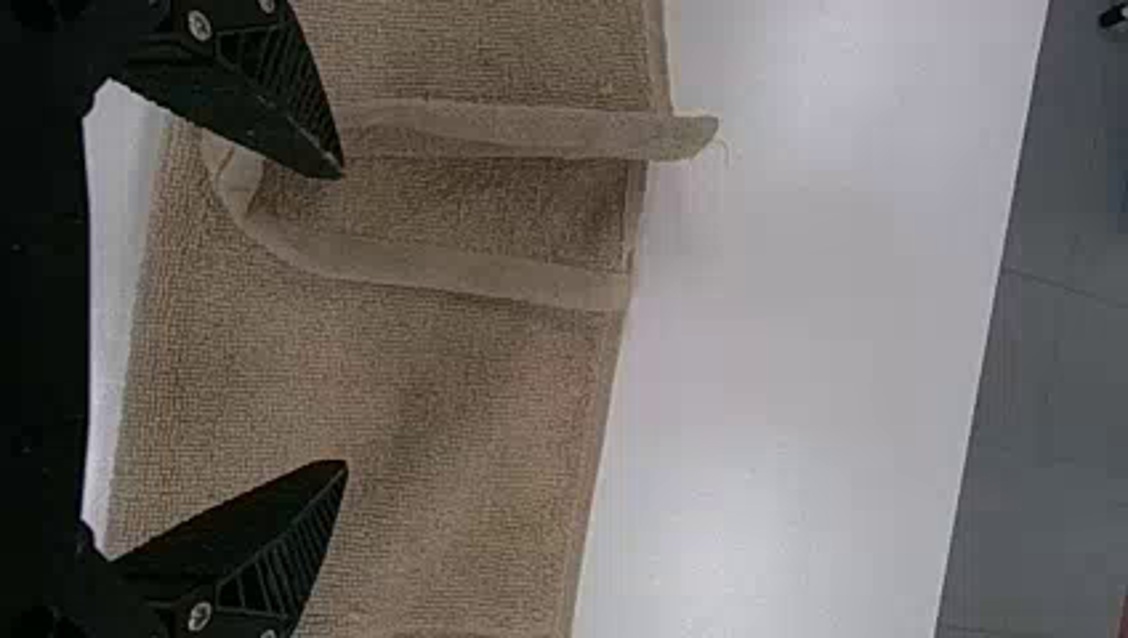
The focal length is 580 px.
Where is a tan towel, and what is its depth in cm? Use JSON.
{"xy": [381, 309], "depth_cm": 21.6}
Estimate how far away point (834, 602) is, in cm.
28.0
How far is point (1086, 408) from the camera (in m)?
1.386
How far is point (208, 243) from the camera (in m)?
0.200
